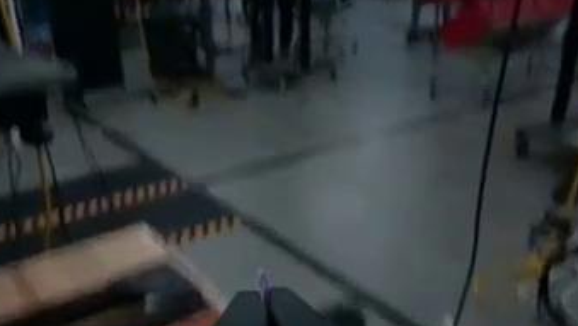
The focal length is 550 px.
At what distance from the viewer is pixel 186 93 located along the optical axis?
463.0cm

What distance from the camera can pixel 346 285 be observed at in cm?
200.9

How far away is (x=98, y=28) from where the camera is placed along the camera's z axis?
430.5 centimetres

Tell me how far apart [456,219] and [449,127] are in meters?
1.277

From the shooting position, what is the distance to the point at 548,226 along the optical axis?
221.8cm

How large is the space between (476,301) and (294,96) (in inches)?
107.40

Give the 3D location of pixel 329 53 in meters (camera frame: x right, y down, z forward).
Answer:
(0.330, -0.940, 5.077)

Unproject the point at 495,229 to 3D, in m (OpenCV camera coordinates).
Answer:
(0.825, 0.279, 2.392)

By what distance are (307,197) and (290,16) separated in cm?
221.3

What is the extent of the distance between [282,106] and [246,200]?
1.599 metres

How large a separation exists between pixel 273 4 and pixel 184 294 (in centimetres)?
427.0

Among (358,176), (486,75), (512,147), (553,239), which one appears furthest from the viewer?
(486,75)

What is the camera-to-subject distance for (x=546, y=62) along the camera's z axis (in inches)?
166.86

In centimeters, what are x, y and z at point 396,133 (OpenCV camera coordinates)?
(63.3, -16.6, 355.2)

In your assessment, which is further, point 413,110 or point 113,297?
point 413,110

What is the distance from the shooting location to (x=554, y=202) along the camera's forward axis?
8.627 feet

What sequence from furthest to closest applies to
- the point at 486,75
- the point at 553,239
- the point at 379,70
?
the point at 379,70 > the point at 486,75 > the point at 553,239

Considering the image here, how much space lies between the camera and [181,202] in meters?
2.693

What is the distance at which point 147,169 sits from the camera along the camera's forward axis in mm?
3121

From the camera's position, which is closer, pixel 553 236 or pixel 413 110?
pixel 553 236

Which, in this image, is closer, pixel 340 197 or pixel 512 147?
pixel 340 197

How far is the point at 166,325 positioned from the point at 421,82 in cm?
435.8

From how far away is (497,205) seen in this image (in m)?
2.615
